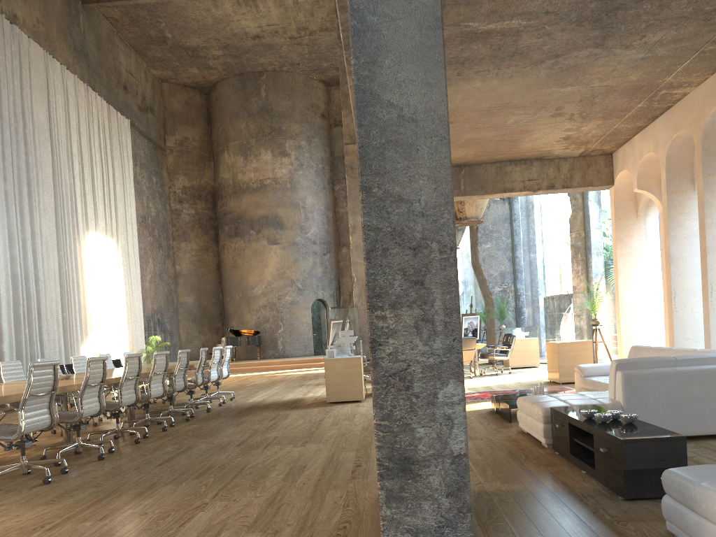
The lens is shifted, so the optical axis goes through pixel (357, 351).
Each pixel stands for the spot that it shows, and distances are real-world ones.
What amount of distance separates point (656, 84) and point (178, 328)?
20.4m

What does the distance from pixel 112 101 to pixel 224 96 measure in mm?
5932

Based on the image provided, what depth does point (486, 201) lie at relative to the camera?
48.9 ft

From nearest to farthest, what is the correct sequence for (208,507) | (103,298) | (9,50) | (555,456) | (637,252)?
(208,507)
(555,456)
(637,252)
(9,50)
(103,298)

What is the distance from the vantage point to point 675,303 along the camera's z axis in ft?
28.1

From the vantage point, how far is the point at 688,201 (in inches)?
335

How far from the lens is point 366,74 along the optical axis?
9.60ft

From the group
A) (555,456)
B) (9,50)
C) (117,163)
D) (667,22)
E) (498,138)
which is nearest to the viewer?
(555,456)

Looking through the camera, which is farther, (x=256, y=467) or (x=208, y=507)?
(x=256, y=467)

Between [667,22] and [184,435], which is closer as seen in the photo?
[667,22]

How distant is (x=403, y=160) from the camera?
9.61ft

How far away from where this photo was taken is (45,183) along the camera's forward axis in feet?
49.1

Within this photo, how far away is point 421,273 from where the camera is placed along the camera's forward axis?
2.94 metres

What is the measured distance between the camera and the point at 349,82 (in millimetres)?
6746

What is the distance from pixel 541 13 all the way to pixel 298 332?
63.6 ft

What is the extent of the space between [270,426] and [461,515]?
16.4 feet

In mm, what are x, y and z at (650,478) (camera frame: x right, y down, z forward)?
(1707, 741, 3585)

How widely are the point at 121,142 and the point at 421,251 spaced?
1961 centimetres

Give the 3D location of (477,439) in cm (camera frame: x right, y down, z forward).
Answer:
(115, 84, 590)

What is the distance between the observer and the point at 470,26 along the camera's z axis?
18.6 ft

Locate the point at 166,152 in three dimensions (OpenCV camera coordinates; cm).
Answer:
(-761, -791, 2437)

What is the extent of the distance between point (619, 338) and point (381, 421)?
882 centimetres

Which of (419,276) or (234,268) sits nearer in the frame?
(419,276)
